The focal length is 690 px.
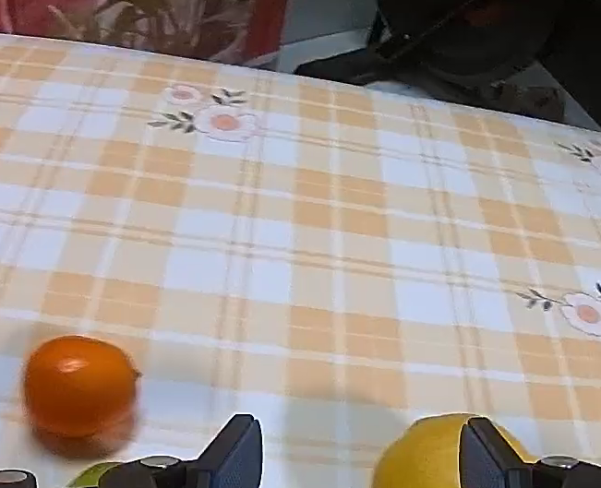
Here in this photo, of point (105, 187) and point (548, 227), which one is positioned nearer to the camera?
point (105, 187)

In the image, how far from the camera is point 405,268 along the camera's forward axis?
1.080 feet

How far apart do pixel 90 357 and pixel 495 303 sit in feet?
0.63

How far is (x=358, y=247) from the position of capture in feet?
1.10

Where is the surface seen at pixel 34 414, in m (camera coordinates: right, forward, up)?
(-0.091, 0.217, -0.057)

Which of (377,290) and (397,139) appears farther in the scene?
(397,139)

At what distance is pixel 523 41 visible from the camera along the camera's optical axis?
49.05 inches

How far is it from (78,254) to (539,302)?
221mm

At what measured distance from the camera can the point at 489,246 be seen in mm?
352

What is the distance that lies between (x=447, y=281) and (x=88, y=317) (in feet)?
0.55

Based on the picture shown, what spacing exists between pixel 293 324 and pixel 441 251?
96 mm

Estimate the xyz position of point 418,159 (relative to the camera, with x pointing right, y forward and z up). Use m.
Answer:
(0.069, 0.403, 0.051)

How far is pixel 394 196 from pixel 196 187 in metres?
0.11

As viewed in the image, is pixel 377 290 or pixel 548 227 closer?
pixel 377 290

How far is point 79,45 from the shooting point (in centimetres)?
44.6

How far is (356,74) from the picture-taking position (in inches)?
57.40

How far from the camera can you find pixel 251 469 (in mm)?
132

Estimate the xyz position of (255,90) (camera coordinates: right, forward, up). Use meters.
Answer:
(-0.029, 0.432, 0.097)

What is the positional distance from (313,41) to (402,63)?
0.23m

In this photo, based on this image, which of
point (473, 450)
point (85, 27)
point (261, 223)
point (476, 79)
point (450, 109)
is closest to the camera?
point (473, 450)

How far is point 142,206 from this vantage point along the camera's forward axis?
33.0 cm

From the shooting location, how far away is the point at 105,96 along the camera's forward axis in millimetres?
400

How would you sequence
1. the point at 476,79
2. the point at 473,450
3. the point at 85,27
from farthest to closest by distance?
the point at 476,79 → the point at 85,27 → the point at 473,450
